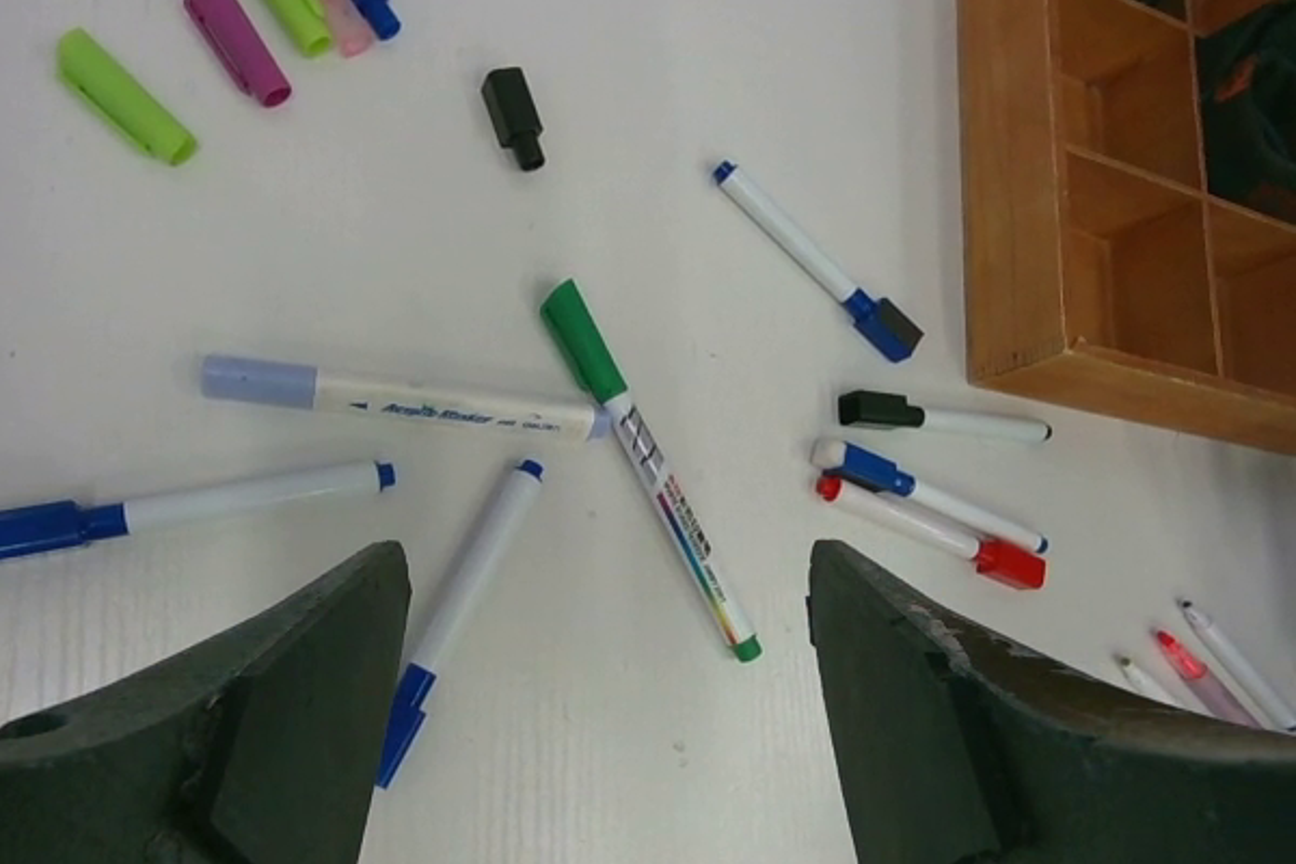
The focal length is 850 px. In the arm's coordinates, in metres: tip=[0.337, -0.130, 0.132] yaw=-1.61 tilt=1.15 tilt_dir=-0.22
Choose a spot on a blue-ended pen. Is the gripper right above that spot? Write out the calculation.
Blue-ended pen: at (46, 528)
Where the gripper would land: (469, 601)
Gap right in the picture ≈ -0.110 m
Gap up in the picture ≈ 0.016 m
Picture right, in the arm's axes = (cos(yaw), sin(yaw)) = (cos(-1.61), sin(-1.61)) = (-0.039, -0.999)
Picture up, in the arm's axes = (-sin(yaw), cos(yaw)) = (0.999, -0.039)
Move = gap right × picture right + gap up × picture up = -0.110 × (-0.039, -0.999) + 0.016 × (0.999, -0.039) = (0.020, 0.109) m
Goal = tip + move = (0.337, -0.130) + (0.020, 0.109) = (0.357, -0.021) m
Distance to move = √(0.020² + 0.109²) = 0.111 m
Lined up (within 0.02 m)? 0.111 ≥ 0.02, so no
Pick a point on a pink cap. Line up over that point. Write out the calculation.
Pink cap: at (208, 1)
Where the gripper would land: (469, 601)
Gap right in the picture ≈ -0.088 m
Gap up in the picture ≈ 0.175 m
Picture right, in the arm's axes = (cos(yaw), sin(yaw)) = (cos(-1.61), sin(-1.61)) = (-0.039, -0.999)
Picture up, in the arm's axes = (-sin(yaw), cos(yaw)) = (0.999, -0.039)
Move = gap right × picture right + gap up × picture up = -0.088 × (-0.039, -0.999) + 0.175 × (0.999, -0.039) = (0.178, 0.081) m
Goal = tip + move = (0.337, -0.130) + (0.178, 0.081) = (0.515, -0.049) m
Distance to move = √(0.178² + 0.081²) = 0.196 m
Already lined up (within 0.02 m)? 0.196 ≥ 0.02, so no
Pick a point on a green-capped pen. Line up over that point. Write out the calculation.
Green-capped pen: at (569, 322)
Where the gripper would land: (469, 601)
Gap right in the picture ≈ 0.028 m
Gap up in the picture ≈ 0.089 m
Picture right, in the arm's axes = (cos(yaw), sin(yaw)) = (cos(-1.61), sin(-1.61)) = (-0.039, -0.999)
Picture up, in the arm's axes = (-sin(yaw), cos(yaw)) = (0.999, -0.039)
Move = gap right × picture right + gap up × picture up = 0.028 × (-0.039, -0.999) + 0.089 × (0.999, -0.039) = (0.088, -0.031) m
Goal = tip + move = (0.337, -0.130) + (0.088, -0.031) = (0.425, -0.161) m
Distance to move = √(0.088² + (-0.031)²) = 0.093 m
Already lined up (within 0.02 m)? 0.093 ≥ 0.02, so no
